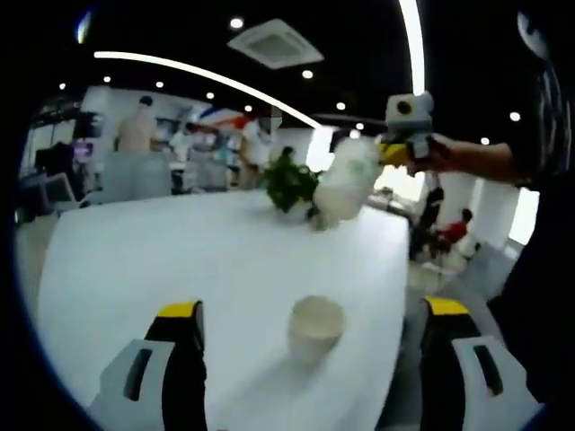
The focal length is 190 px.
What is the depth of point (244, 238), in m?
0.628
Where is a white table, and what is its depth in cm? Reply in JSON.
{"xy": [180, 260], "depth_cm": 40.1}
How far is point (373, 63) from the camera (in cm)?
208.5
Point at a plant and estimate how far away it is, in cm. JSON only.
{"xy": [289, 184], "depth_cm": 78.8}
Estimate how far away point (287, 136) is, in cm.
598.2
